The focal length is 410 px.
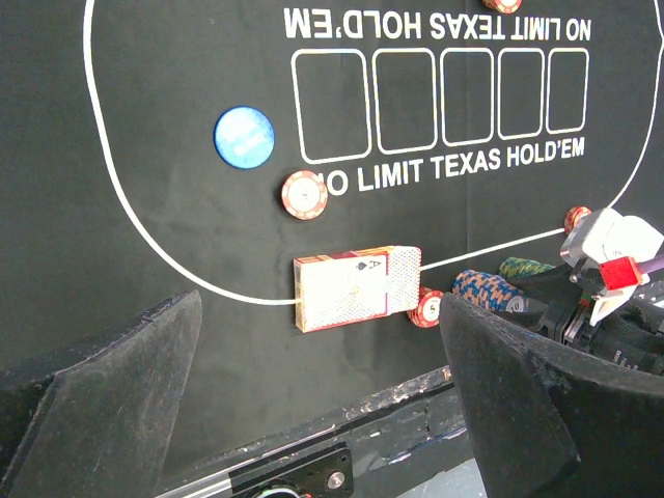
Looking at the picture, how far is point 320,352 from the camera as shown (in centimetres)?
40.6

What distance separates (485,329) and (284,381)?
1.045ft

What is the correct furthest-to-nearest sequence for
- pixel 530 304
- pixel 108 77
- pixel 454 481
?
pixel 454 481 → pixel 530 304 → pixel 108 77

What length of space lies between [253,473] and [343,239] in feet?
0.825

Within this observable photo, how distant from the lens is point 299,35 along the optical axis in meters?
0.334

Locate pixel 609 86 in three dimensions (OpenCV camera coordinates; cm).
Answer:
(36.5, -21.2, 51.4)

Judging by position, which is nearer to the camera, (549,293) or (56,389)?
(56,389)

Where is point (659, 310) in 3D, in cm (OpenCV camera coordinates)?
(25.3, 4.4, 30.4)

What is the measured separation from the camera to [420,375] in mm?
473

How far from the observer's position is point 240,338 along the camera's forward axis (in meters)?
0.366

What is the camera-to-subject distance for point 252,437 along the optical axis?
0.393 meters

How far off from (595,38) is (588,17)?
0.089 feet

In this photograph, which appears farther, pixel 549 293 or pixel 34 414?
pixel 549 293

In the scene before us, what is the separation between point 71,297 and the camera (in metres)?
0.301

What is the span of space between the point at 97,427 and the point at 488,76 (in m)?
0.466

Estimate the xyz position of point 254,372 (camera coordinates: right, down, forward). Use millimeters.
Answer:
(-65, 113, 380)

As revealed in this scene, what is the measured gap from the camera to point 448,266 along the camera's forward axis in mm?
457

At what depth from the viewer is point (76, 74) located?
0.275 m

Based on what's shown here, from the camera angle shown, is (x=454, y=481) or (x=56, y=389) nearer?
(x=56, y=389)

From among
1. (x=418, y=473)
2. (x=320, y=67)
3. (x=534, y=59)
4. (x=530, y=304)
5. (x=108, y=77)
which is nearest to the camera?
(x=108, y=77)

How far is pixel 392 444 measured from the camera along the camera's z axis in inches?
18.91

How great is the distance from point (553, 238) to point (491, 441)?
500mm

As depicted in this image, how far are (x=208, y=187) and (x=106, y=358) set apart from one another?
262 millimetres
